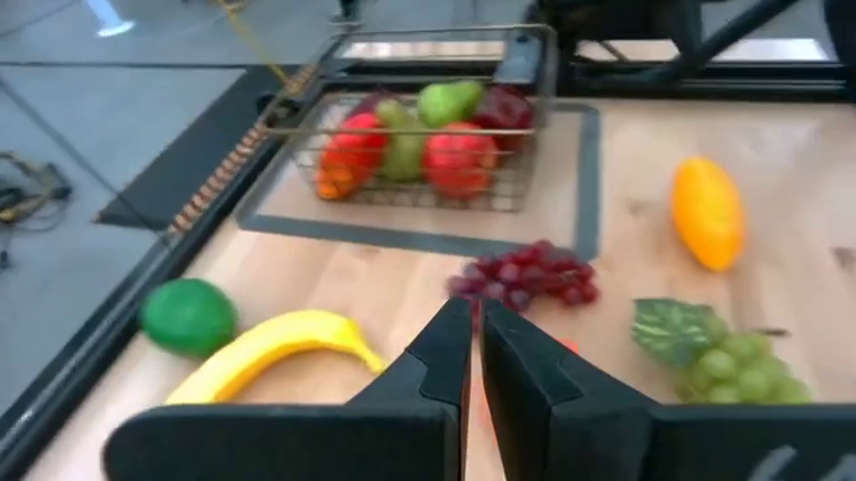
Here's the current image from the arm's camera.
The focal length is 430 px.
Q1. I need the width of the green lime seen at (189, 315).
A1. About 7.7 cm.

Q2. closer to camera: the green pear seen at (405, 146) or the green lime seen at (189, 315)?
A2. Should be the green lime.

